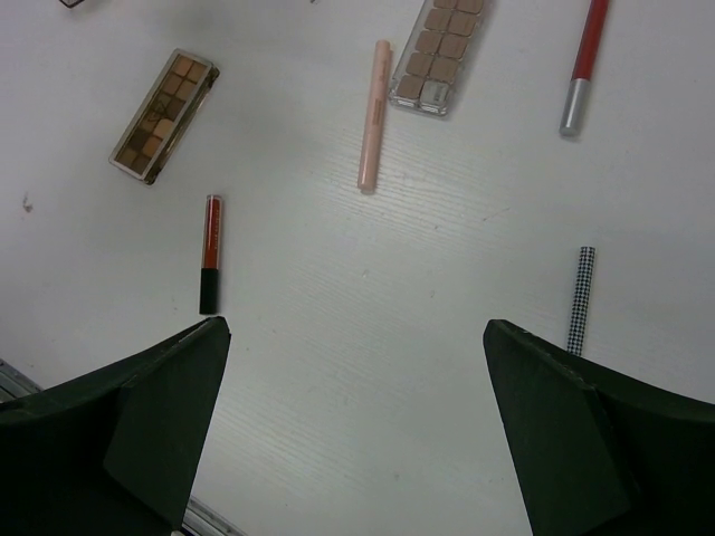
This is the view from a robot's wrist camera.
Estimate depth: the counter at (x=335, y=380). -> Looks like 32.9cm.
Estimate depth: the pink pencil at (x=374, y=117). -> Looks like 35.6cm.
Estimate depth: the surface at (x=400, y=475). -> Looks like 30.4cm.
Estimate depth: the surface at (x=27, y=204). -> Looks like 44.5cm.
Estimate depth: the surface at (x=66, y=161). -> Looks like 44.3cm.
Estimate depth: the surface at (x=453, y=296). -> Looks like 31.9cm.
